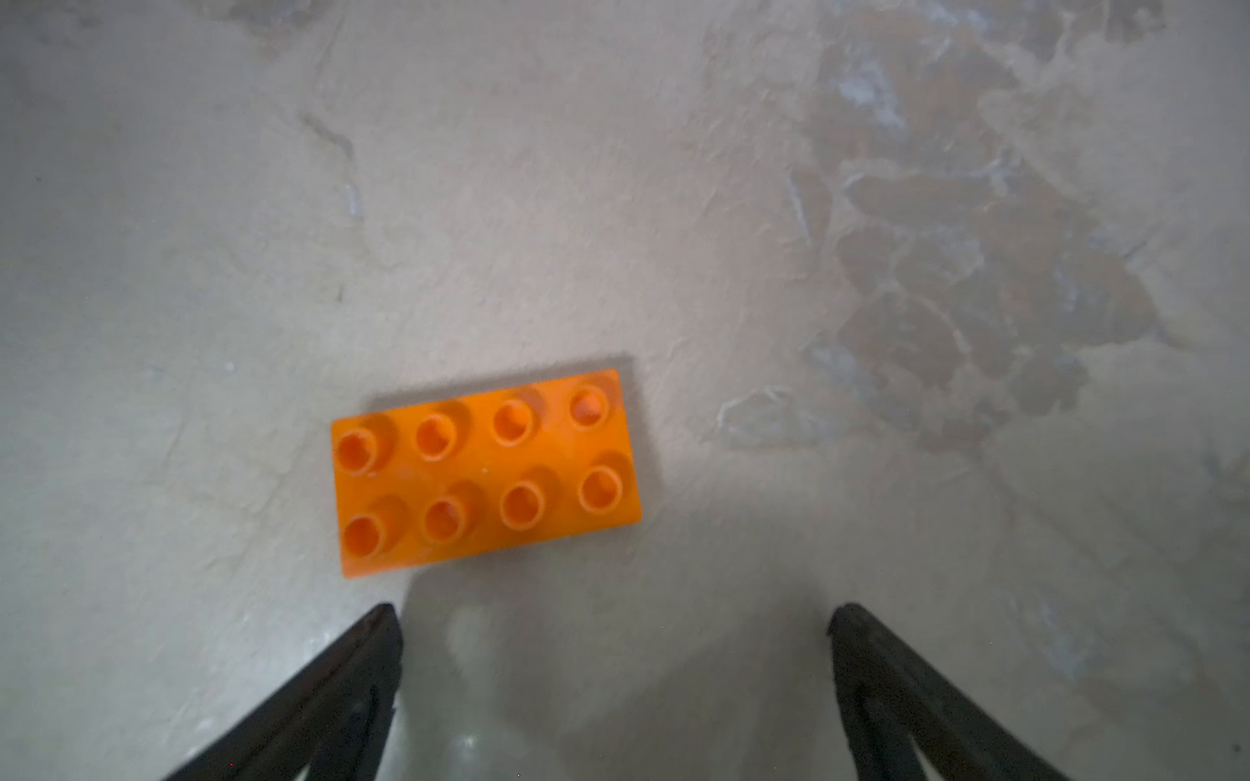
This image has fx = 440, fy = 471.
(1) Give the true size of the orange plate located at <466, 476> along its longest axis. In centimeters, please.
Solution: 6.2
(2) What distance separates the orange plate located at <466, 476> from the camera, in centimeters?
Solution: 9.4
